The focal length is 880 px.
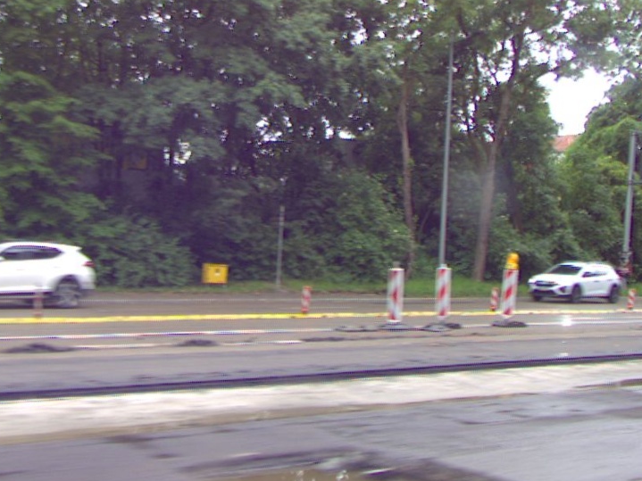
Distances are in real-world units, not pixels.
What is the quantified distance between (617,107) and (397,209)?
69.8 feet

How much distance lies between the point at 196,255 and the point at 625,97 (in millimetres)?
33248

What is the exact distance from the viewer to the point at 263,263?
3273cm

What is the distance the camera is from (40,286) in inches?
822

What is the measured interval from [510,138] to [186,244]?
58.1ft

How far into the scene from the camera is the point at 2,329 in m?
14.2

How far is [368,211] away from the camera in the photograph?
35.0 m

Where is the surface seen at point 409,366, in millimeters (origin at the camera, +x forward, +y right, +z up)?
(12725, 1175, -1696)

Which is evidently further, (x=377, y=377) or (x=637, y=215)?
(x=637, y=215)

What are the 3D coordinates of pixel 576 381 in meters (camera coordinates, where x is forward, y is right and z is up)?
(12.51, 3.27, -1.80)

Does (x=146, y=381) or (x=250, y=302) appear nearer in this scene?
(x=146, y=381)

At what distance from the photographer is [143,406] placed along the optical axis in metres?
8.63

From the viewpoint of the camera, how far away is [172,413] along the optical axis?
8.56 meters

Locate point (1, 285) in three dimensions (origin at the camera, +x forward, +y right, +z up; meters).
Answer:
(20.15, -7.64, -1.02)

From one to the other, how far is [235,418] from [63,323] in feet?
27.0

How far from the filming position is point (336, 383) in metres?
10.9

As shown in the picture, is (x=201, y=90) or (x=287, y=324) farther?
(x=201, y=90)

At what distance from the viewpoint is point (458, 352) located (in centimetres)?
1378

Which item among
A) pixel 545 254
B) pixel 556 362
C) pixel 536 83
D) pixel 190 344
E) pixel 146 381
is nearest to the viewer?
pixel 146 381

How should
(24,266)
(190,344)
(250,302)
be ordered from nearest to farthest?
(190,344)
(24,266)
(250,302)

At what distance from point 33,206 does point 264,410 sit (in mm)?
18884

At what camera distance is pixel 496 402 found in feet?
33.6

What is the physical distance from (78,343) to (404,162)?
25.7 meters
